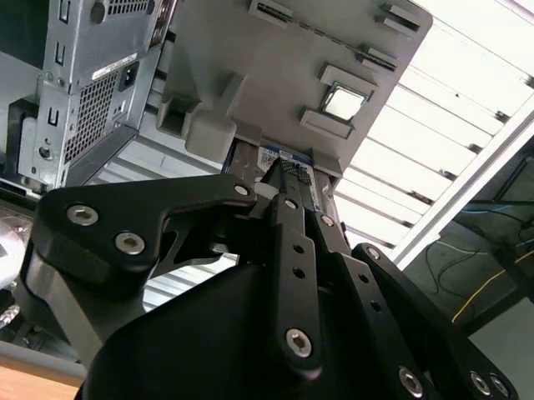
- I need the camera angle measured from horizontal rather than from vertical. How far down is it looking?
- 57 degrees
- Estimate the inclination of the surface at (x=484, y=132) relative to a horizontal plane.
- 0 degrees
